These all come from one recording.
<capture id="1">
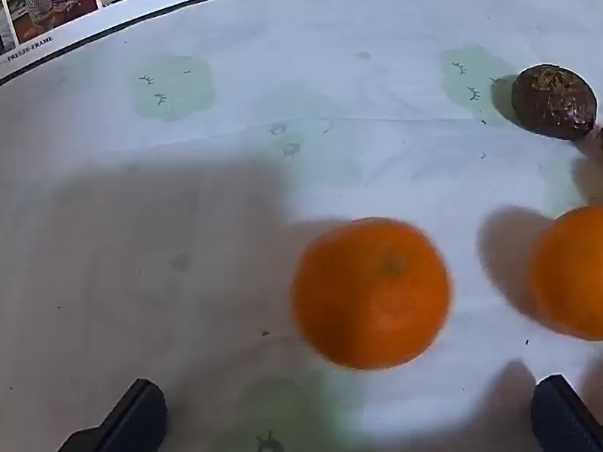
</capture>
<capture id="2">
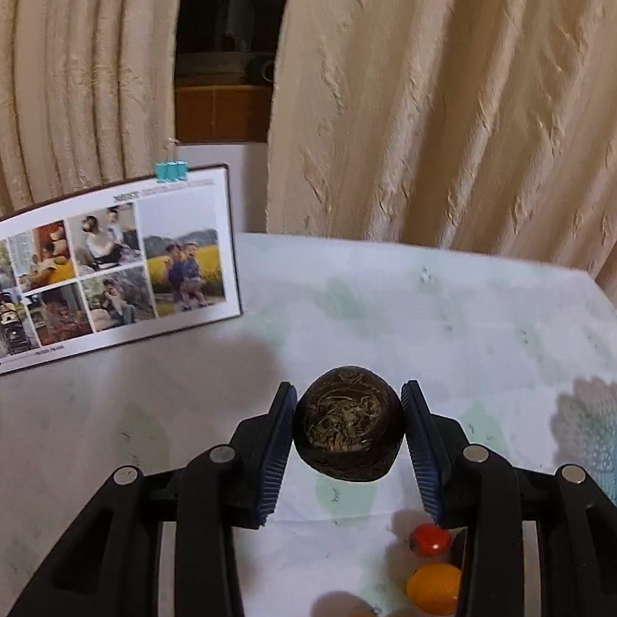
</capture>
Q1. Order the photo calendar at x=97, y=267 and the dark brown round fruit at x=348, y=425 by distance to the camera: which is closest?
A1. dark brown round fruit

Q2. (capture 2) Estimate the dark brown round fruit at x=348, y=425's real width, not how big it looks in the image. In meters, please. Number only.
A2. 0.038

